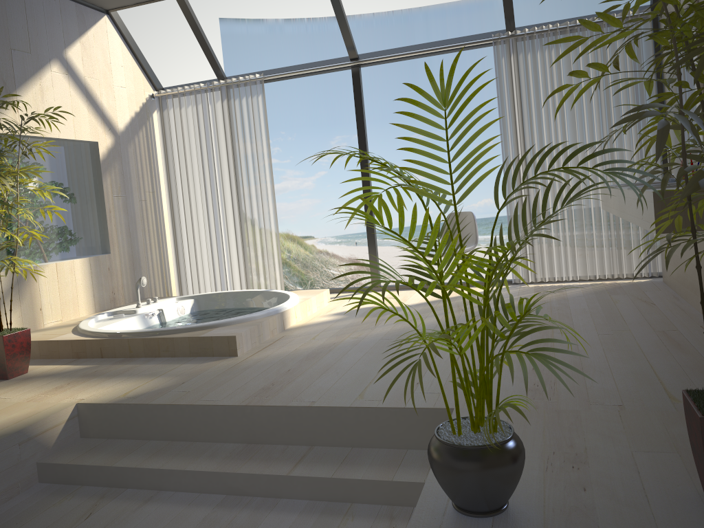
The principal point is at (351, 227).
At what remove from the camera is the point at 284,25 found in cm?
1528

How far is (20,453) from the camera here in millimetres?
2629

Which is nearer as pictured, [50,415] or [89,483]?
[89,483]

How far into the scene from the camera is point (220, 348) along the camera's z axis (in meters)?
3.62

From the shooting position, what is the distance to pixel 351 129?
1561cm

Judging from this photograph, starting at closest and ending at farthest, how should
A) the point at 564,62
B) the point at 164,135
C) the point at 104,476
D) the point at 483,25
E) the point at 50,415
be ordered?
the point at 104,476 < the point at 50,415 < the point at 564,62 < the point at 164,135 < the point at 483,25

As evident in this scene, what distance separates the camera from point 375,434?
2503 mm

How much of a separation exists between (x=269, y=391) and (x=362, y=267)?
42.5ft

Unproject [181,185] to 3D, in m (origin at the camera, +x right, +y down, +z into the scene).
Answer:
(-1.70, -0.42, 6.04)

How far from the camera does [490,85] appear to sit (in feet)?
49.5

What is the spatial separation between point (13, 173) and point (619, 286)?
4.25 meters

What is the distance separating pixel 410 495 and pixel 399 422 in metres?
0.33

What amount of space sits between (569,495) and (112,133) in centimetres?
490

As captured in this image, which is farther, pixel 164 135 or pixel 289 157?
pixel 289 157

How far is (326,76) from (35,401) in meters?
13.3

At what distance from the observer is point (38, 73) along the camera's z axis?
4658 mm

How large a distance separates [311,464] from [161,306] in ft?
9.78

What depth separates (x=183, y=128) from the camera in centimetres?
593

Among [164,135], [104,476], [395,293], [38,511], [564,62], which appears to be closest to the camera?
[38,511]

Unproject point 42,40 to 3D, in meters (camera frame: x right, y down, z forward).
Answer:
(-2.40, -1.45, 4.72)

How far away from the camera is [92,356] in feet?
12.8

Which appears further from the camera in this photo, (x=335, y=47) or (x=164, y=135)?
(x=335, y=47)

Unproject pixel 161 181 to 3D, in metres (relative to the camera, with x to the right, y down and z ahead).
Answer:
(-1.89, -0.46, 6.07)
